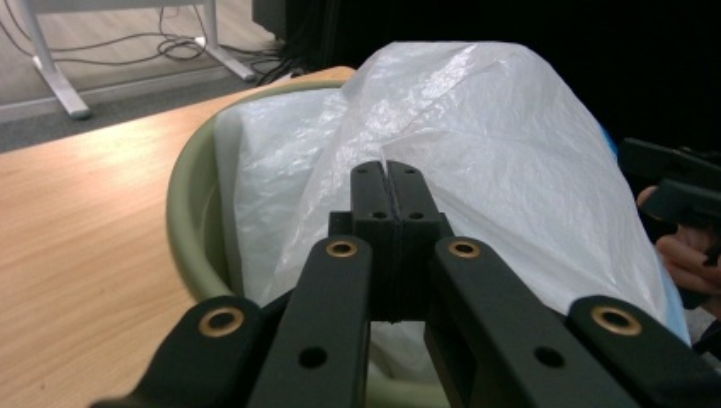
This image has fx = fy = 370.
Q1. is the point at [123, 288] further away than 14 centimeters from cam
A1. yes

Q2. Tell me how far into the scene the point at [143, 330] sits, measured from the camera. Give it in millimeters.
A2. Its depth is about 304 millimeters.

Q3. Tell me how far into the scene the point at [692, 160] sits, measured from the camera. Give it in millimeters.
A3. Somewhere near 272 millimeters.

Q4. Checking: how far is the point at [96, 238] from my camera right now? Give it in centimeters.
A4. The depth is 36 centimeters.

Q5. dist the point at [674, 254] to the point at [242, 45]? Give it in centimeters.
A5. Straight line: 228 centimeters.

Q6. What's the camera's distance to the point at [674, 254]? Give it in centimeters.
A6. 29 centimeters from the camera.

